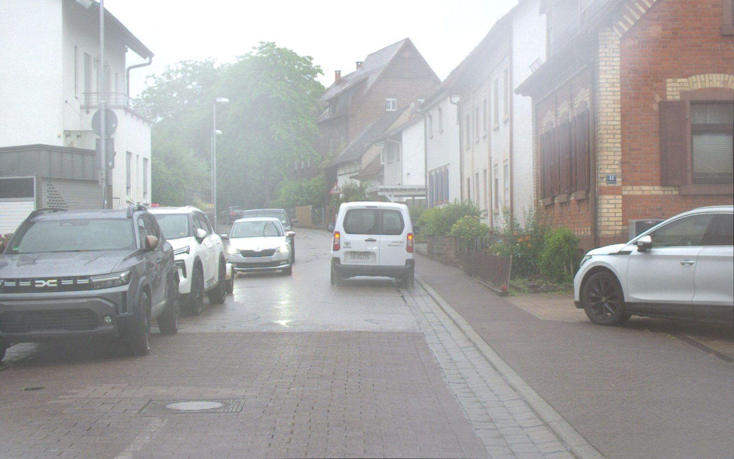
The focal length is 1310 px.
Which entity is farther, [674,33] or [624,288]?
[674,33]

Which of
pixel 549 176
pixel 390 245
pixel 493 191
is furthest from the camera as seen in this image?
pixel 493 191

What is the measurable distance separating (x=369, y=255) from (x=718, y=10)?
27.4 feet

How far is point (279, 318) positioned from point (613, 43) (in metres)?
8.57

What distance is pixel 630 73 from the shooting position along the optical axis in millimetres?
23723

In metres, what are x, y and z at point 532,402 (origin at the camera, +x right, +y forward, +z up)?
(1.40, 10.91, -1.47)

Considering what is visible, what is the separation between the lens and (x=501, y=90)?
140 ft

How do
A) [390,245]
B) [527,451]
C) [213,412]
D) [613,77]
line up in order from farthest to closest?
[390,245] > [613,77] > [213,412] > [527,451]

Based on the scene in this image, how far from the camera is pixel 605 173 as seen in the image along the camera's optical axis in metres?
24.0

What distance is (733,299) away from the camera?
15318 mm

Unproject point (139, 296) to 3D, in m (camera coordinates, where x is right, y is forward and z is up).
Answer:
(-2.34, 13.60, -0.74)

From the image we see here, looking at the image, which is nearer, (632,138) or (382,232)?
(632,138)

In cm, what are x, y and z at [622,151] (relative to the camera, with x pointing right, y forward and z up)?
(467, 2370, 131)

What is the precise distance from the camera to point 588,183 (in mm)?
26446

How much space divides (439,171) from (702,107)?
43186 mm

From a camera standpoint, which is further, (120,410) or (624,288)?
(624,288)

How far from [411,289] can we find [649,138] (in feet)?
21.1

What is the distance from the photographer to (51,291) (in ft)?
44.2

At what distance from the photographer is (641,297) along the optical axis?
16.5 m

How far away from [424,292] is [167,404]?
1581cm

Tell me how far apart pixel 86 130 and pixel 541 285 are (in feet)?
56.2

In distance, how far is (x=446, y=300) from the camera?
76.1ft

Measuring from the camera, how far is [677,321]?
16.0 meters
